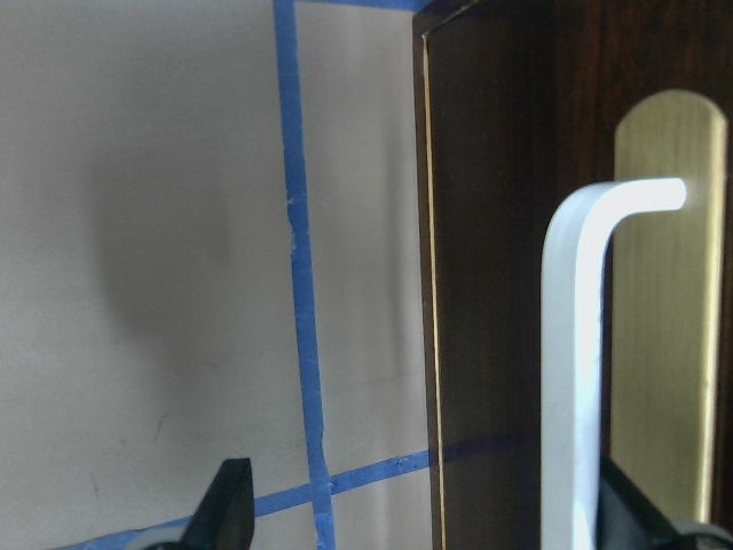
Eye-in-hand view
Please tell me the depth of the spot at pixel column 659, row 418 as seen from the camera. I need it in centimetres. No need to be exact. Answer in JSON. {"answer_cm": 15}
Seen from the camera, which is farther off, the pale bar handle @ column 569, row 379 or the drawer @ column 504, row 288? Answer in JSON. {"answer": "drawer"}
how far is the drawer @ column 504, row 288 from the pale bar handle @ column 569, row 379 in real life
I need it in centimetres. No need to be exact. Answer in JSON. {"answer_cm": 9}
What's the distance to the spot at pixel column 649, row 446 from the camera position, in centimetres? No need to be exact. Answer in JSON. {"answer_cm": 15}
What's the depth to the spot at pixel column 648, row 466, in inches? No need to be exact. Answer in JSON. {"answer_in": 6}
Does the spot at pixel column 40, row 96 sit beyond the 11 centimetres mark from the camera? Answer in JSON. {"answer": true}
